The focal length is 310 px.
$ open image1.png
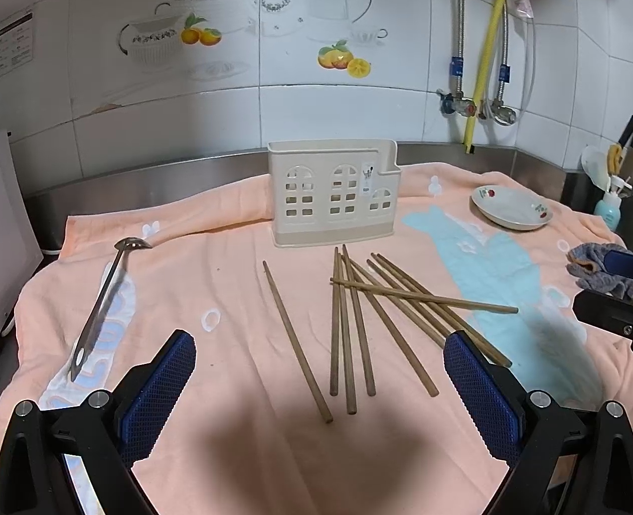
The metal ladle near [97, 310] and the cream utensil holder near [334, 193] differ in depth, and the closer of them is the metal ladle.
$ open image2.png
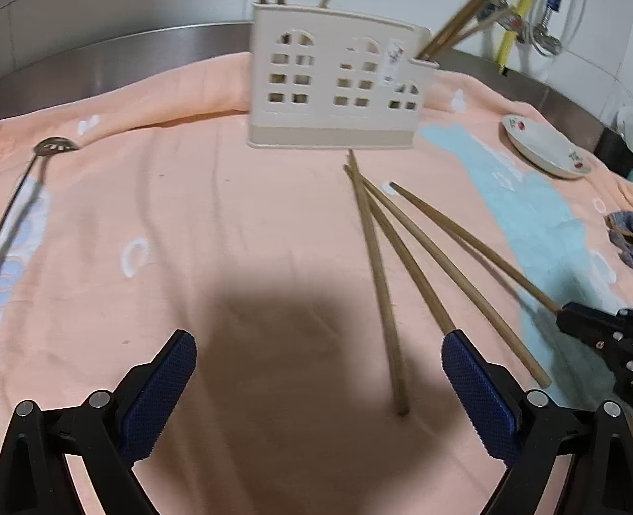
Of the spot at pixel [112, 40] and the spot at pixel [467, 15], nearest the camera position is the spot at pixel [467, 15].
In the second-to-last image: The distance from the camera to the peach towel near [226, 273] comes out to 40.0 centimetres.
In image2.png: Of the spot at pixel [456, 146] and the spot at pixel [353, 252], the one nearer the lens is the spot at pixel [353, 252].
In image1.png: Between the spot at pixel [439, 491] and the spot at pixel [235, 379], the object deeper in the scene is the spot at pixel [235, 379].
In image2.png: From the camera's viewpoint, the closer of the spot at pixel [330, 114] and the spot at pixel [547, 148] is the spot at pixel [330, 114].
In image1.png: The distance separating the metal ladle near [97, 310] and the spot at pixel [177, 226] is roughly 19.2 centimetres.
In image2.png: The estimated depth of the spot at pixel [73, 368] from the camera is 12.2 centimetres.
